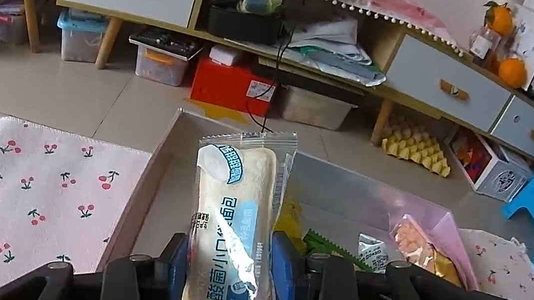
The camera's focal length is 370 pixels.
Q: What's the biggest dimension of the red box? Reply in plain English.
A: Probably 8.6 in.
